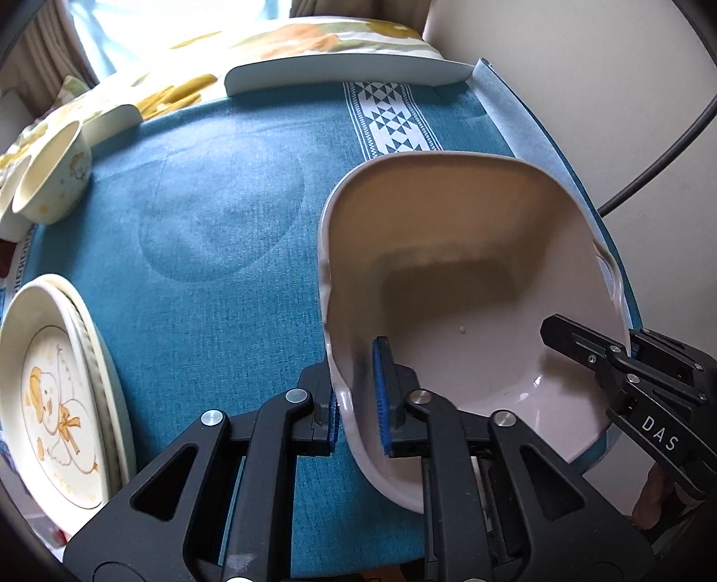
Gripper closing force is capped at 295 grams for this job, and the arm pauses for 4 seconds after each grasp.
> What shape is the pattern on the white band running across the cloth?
The band is patterned with small triangles.
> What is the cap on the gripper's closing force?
295 grams
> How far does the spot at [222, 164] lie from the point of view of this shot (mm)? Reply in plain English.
About 181 mm.
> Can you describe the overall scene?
A table covered with a blue cloth holds a big pinkish-beige container, with stacked plates and some bowls at the left side. Black gripper parts reach in from the bottom and right. Behind the table are a floral-patterned fabric, curtains and a bright window.
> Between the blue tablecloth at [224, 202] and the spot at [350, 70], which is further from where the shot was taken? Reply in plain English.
That's the spot at [350, 70].
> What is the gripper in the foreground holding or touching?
Its jaws are closed around the rim of the pinkish-beige container.
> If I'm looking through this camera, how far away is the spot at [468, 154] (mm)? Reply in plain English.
Estimated at 117 mm.
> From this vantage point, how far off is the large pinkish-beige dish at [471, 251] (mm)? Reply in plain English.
Estimated at 164 mm.
